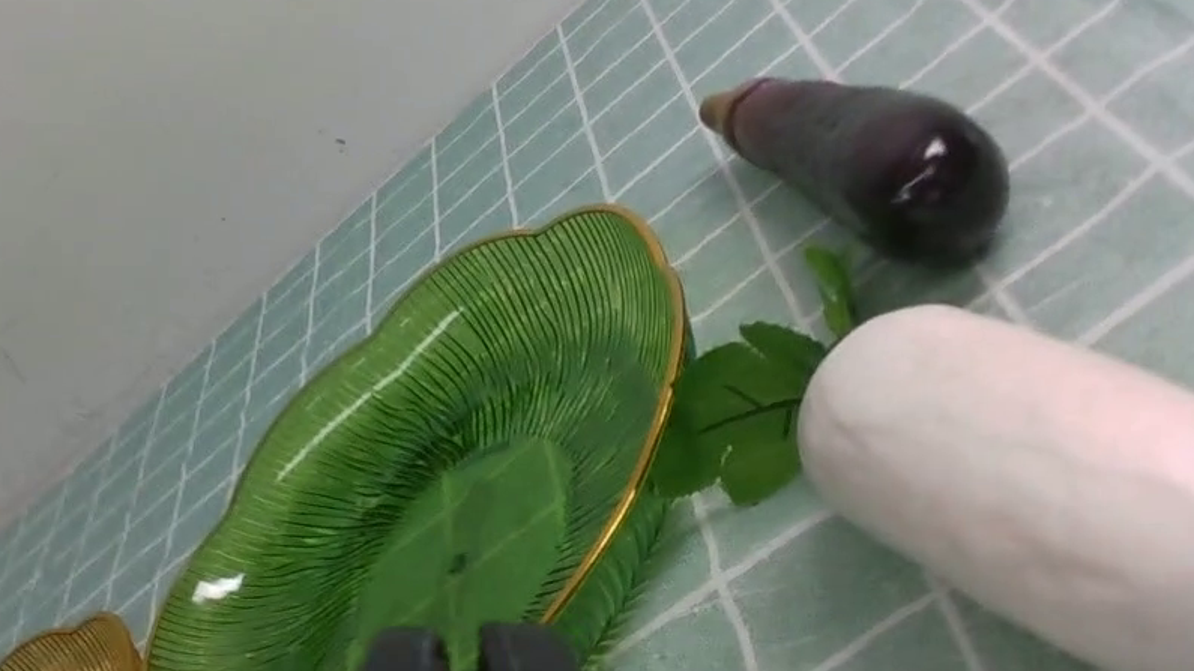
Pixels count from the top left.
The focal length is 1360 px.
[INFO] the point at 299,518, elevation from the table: 2.5 cm
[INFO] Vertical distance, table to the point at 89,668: 3.1 cm
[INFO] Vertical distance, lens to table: 22.9 cm
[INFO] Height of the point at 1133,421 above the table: 4.6 cm
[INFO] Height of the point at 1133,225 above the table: 0.0 cm
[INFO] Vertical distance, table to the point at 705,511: 0.0 cm
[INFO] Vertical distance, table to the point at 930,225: 2.6 cm
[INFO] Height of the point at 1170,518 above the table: 4.3 cm
